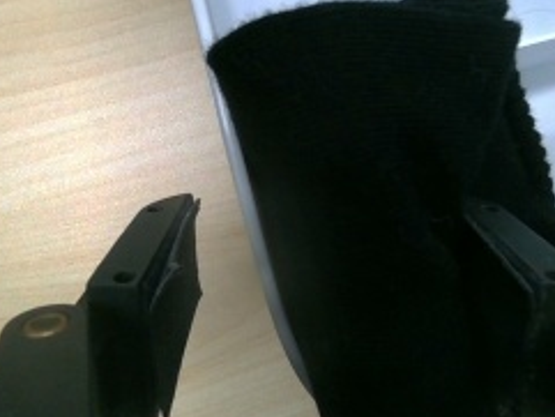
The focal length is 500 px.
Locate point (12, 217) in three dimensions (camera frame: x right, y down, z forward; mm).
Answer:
(-90, 3, 167)

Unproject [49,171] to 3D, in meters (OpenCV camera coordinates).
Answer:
(-0.078, -0.013, 0.167)

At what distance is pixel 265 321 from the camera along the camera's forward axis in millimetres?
174

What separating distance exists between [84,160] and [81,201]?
14 mm

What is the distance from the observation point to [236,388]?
0.573 ft

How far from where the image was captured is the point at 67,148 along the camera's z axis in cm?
16.7

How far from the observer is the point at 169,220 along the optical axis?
89mm

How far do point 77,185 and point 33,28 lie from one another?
55mm

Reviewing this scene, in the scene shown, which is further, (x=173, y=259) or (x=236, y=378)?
(x=236, y=378)

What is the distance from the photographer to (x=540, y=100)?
0.566 ft

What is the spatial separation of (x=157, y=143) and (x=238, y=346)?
0.075 metres

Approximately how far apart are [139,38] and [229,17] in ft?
0.103

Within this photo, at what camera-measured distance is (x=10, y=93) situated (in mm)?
165

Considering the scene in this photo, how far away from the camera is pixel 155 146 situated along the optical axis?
169mm

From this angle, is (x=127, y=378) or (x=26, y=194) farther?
(x=26, y=194)

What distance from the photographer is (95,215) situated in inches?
6.65

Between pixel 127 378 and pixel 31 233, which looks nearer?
pixel 127 378

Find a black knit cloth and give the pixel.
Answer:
(392, 210)
